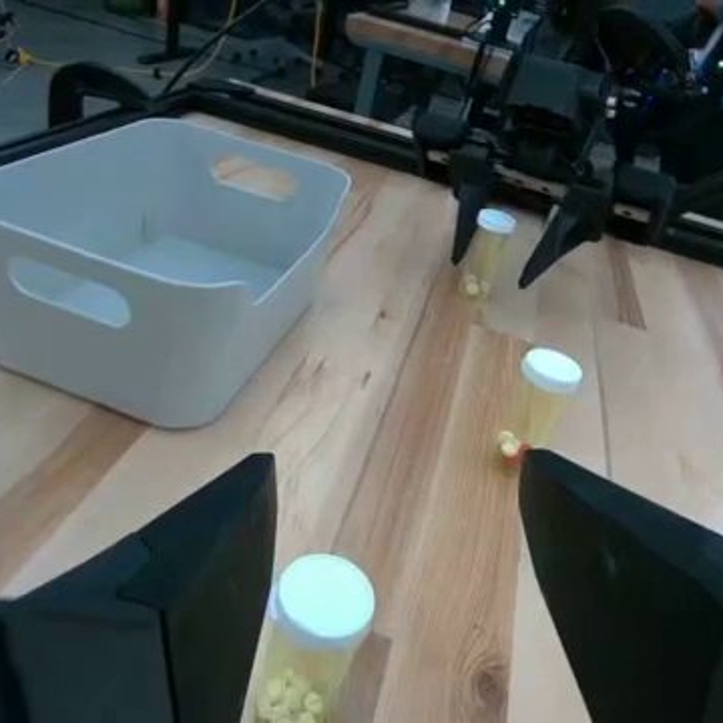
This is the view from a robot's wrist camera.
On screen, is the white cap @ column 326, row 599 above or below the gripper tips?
Below

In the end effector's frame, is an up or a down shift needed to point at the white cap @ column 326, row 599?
Down

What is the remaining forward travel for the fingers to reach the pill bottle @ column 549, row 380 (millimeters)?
~192 millimeters

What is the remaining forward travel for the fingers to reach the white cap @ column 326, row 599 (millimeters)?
~53 millimeters

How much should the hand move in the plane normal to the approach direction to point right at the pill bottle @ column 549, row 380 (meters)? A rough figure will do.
0.09 meters right / 0.05 meters down

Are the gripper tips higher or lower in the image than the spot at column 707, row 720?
Higher

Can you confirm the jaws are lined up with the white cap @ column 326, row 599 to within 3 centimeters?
No

